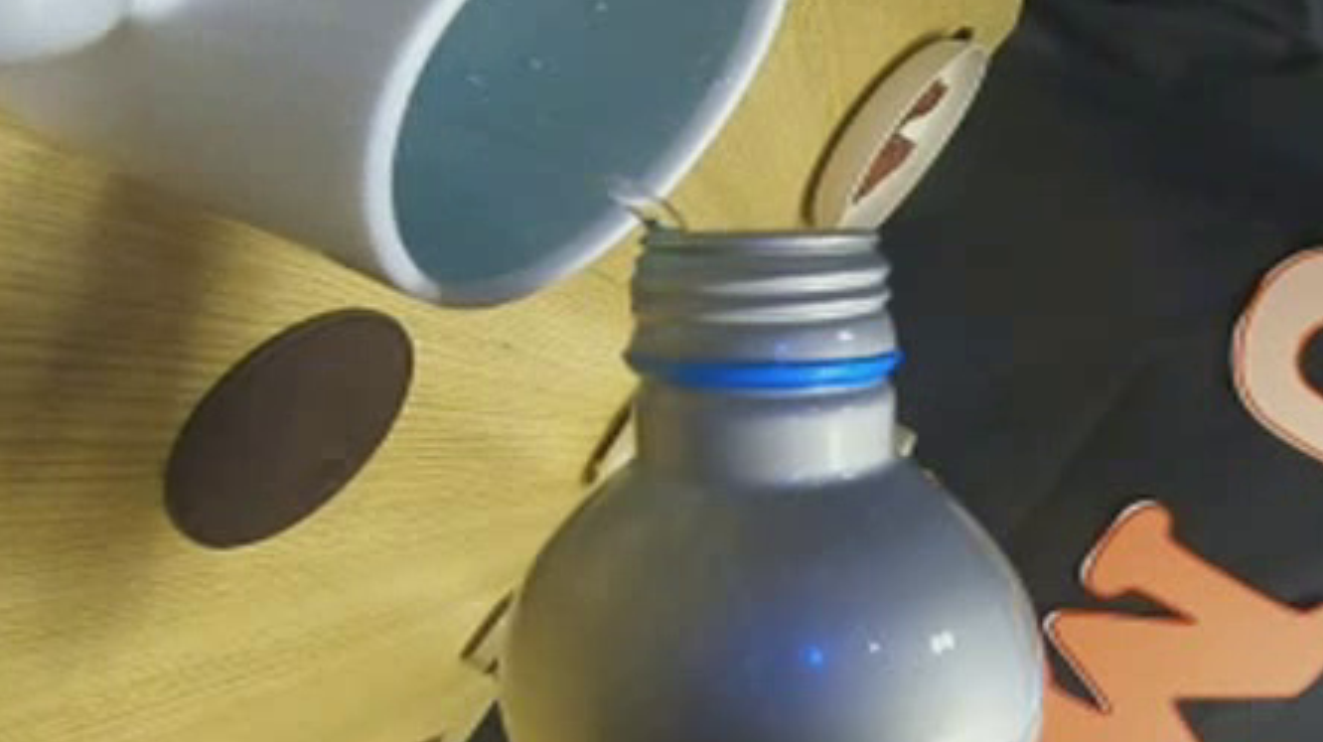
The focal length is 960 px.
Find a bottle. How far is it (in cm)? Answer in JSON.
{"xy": [773, 654], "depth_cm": 9.5}
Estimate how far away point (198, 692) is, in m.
0.324
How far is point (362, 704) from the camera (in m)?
0.475
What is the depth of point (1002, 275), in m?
0.896
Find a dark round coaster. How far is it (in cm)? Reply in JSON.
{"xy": [284, 430], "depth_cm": 29.8}
